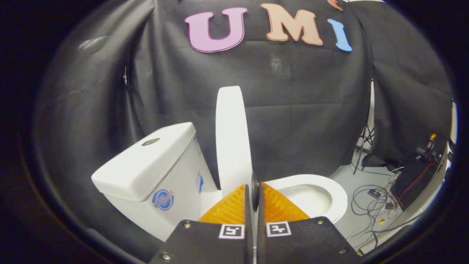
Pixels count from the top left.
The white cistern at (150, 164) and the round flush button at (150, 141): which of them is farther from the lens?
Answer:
the round flush button
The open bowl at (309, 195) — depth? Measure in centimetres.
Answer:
45.7 centimetres
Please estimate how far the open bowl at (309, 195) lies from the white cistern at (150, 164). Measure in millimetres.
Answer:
550 millimetres
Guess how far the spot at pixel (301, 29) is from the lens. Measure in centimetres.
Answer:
52.8 centimetres
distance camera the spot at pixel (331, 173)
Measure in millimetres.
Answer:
892 millimetres
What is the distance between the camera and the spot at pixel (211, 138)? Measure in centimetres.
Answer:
73.8 centimetres
